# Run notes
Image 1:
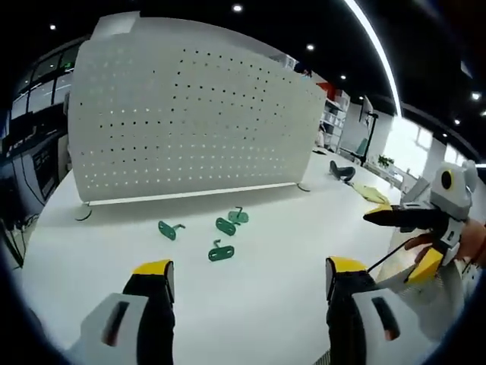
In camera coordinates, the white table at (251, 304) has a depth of 17.8cm.
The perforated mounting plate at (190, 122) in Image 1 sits 30.0cm from the camera.
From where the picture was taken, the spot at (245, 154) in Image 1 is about 41.3cm away.
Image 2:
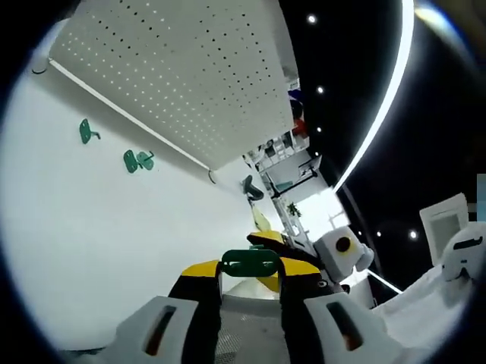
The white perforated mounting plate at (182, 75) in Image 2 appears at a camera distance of 26.1cm.
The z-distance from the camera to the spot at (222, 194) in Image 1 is 42.6cm.
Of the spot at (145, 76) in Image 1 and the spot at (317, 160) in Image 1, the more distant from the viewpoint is the spot at (317, 160) in Image 1.
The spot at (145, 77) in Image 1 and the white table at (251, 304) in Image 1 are 41.4cm apart.
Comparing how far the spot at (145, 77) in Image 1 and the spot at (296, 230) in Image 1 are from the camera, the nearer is the spot at (145, 77) in Image 1.
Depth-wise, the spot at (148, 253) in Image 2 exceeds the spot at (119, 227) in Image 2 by 2.8cm.
